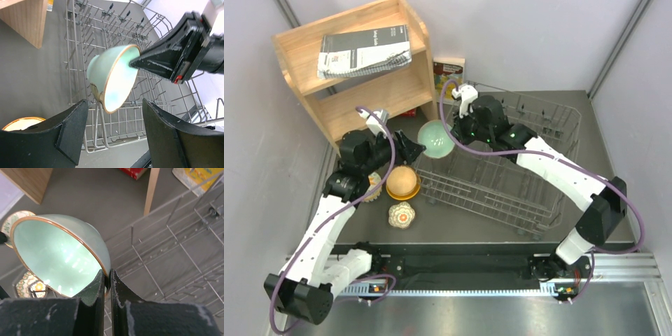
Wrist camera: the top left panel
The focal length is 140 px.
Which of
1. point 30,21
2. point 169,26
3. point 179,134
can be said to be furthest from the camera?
point 169,26

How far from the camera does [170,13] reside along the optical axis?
77.8cm

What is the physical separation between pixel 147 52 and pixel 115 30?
44.9cm

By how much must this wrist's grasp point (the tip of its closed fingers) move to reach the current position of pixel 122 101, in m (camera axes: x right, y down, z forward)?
(0.016, 0.013, 0.115)

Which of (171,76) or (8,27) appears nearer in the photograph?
(171,76)

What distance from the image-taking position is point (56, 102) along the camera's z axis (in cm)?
39.4

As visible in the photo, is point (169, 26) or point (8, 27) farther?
point (169, 26)

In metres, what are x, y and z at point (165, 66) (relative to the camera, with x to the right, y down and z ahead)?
(0.090, -0.030, 0.236)

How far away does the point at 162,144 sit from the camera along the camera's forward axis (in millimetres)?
84

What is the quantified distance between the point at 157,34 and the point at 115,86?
0.69 metres

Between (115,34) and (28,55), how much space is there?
1.227 ft

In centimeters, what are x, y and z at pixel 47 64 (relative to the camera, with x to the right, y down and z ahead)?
(-20.5, -6.0, 42.3)

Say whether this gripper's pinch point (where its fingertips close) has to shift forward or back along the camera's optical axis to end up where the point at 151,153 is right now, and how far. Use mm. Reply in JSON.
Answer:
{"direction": "back", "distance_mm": 38}

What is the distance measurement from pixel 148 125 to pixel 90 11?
0.62 meters

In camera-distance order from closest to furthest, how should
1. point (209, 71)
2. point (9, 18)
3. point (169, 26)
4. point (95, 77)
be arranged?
point (95, 77) → point (209, 71) → point (9, 18) → point (169, 26)

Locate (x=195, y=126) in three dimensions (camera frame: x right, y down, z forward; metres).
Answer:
(0.045, 0.023, 0.074)

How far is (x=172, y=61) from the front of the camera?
22.3cm

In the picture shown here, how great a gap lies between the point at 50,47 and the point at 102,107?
347 millimetres

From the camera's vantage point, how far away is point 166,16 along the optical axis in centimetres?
79.9

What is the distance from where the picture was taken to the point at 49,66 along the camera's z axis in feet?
1.38

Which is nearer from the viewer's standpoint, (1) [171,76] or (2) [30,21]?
(1) [171,76]

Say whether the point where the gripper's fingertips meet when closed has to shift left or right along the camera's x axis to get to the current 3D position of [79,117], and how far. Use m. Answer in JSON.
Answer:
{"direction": "left", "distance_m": 0.030}

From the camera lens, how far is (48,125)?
8.0 cm

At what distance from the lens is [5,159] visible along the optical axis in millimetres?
45

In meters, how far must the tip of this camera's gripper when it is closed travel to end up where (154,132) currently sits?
0.06

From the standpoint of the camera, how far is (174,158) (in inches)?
2.70

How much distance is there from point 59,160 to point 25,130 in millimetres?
25
